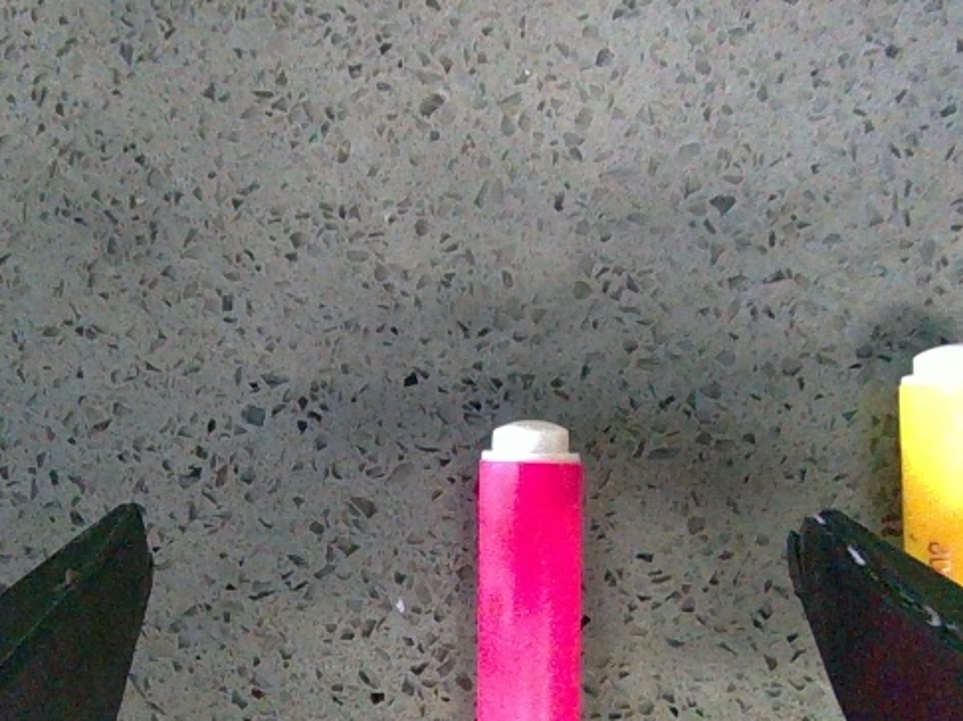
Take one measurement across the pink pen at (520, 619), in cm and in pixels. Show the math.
True span ≈ 1.5 cm
Edge pixels: (475, 619), (580, 620)
Span in the image = √((580 − 475)² + (620 − 619)²) = 105 px
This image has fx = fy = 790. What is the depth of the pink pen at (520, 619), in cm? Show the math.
Depth = focal length × true span / span in the image = 790 × 1.5 / 105 = 11.3 cm
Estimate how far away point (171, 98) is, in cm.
13.4
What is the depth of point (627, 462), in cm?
12.2
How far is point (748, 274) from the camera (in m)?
0.123
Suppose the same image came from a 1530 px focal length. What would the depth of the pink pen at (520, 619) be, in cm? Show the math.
Depth = focal length × true span / span in the image = 1530 × 1.5 / 105 = 21.9 cm
